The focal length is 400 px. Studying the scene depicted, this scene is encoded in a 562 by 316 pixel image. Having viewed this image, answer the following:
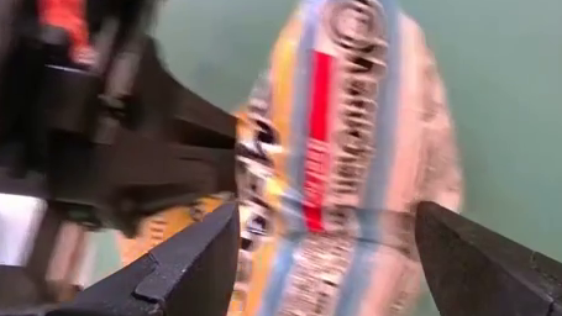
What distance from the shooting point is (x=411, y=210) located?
0.11 m

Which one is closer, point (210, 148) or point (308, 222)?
point (308, 222)

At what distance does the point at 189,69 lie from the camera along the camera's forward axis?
25.5 cm

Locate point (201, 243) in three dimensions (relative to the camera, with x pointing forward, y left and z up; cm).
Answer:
(8.0, 1.5, -1.7)

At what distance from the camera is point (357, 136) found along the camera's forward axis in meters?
0.11

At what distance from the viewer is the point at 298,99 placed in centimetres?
11.0

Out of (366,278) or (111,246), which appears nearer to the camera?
(366,278)

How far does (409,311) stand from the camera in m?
0.16

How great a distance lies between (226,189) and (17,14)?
93mm

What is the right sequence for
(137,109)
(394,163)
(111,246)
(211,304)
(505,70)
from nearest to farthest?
(211,304), (394,163), (505,70), (137,109), (111,246)

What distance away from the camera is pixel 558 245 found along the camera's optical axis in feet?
0.40

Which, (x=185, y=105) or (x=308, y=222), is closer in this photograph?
(x=308, y=222)

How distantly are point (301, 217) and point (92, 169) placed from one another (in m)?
0.08

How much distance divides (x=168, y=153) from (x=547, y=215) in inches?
5.36

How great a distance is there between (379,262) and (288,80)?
0.06m

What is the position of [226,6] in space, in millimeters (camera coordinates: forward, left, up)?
(230, 31, 86)

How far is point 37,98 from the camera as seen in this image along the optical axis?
143 mm

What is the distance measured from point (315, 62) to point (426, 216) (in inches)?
1.93

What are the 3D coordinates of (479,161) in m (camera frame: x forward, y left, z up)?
(0.138, -0.070, -0.001)

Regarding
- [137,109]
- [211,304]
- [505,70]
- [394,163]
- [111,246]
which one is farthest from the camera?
[111,246]

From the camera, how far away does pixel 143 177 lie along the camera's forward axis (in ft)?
0.50

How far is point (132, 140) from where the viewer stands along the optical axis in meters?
0.15

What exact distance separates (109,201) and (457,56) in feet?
0.45
